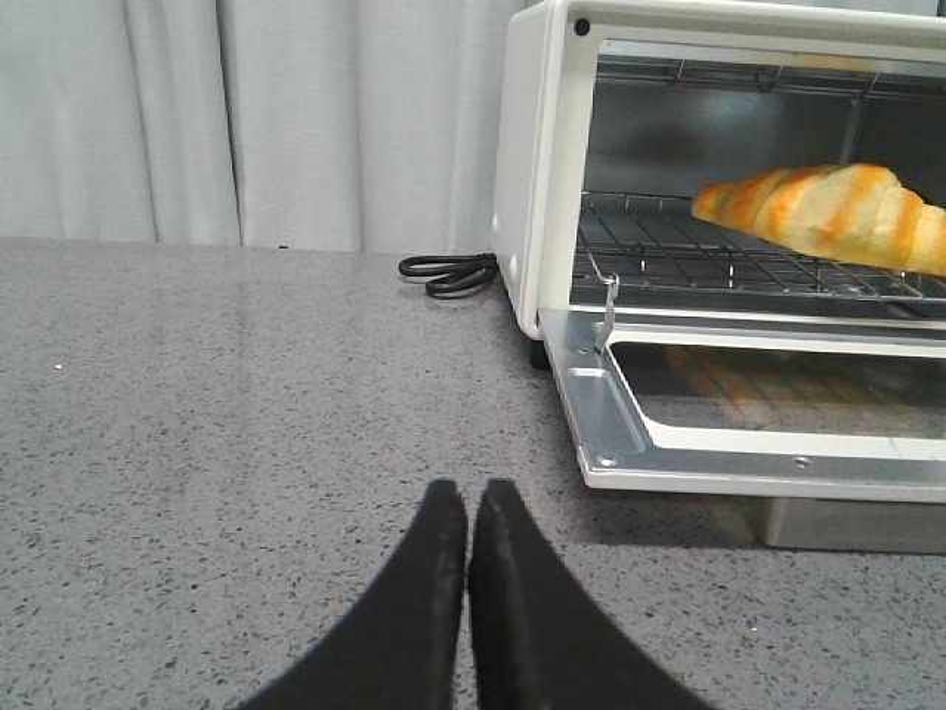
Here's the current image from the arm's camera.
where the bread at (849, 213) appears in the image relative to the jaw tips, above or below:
Above
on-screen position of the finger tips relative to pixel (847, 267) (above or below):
Below
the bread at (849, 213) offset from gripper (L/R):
Right 20.5 centimeters
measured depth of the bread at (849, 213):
39.4 centimeters
